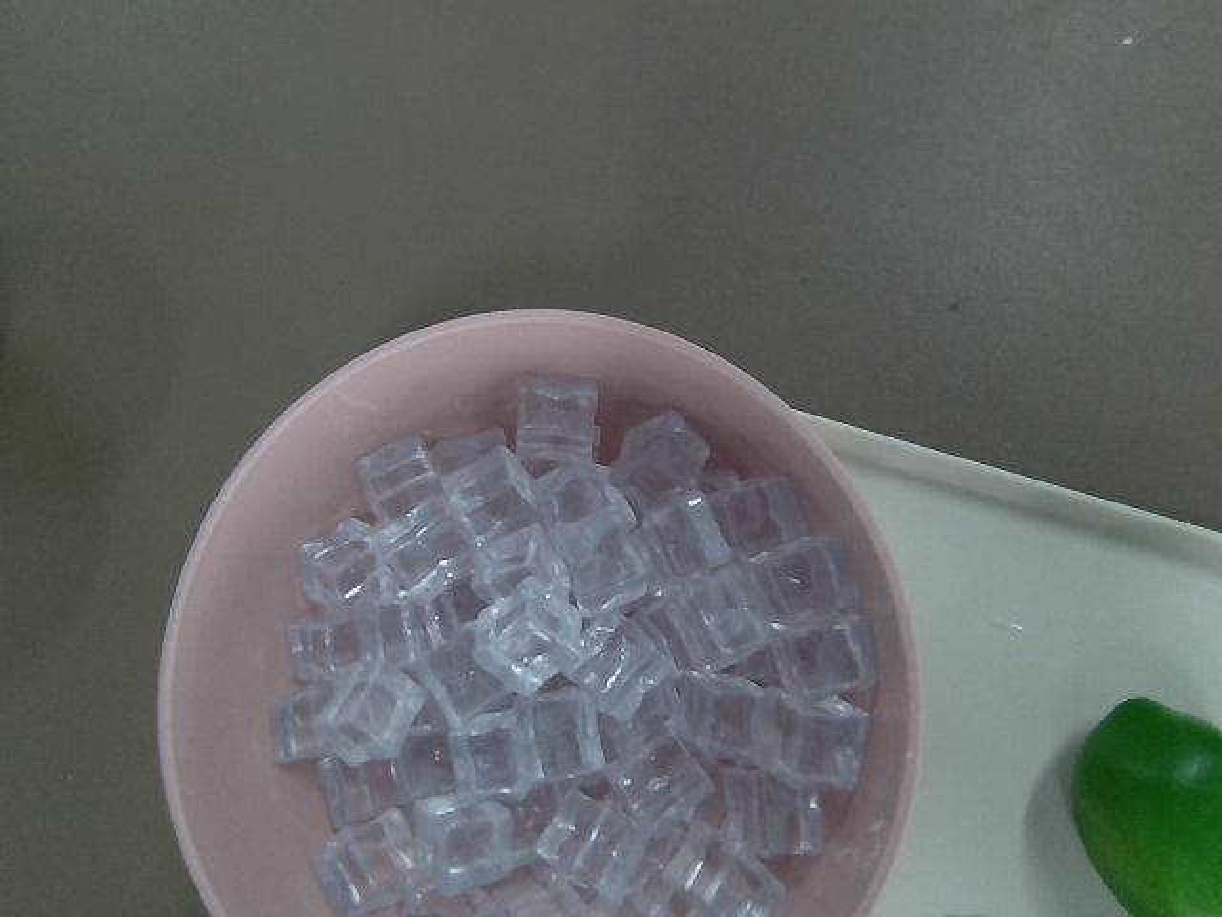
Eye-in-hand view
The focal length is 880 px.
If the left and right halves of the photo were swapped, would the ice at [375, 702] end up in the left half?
no
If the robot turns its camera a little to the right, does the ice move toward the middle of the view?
no
